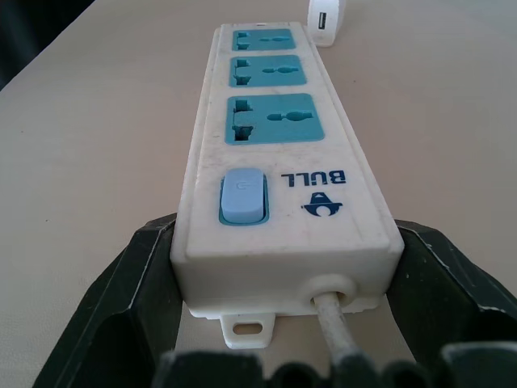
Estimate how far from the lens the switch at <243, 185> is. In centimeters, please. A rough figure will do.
about 8 centimeters
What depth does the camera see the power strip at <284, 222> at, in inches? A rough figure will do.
about 3 inches
